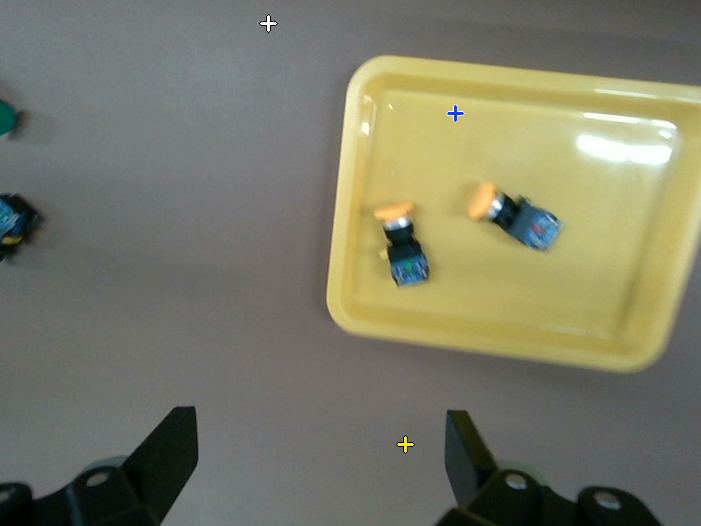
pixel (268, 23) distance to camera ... 40 cm
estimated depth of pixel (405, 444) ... 49 cm
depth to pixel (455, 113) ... 40 cm
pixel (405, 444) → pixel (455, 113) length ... 36 cm
